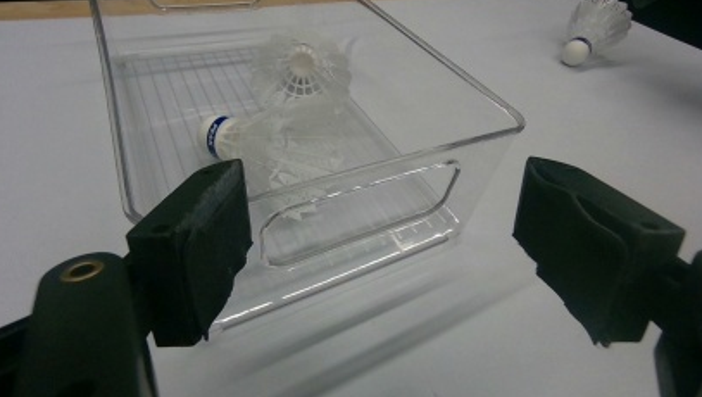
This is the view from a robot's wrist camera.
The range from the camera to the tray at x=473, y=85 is 17.8 cm.
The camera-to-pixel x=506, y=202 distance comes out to 23.8 cm.
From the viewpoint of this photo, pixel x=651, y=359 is 17.2 cm away.
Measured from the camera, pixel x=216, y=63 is 31.2 cm away.
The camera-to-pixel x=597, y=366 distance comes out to 16.8 cm.
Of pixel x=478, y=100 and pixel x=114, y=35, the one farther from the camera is pixel x=114, y=35.
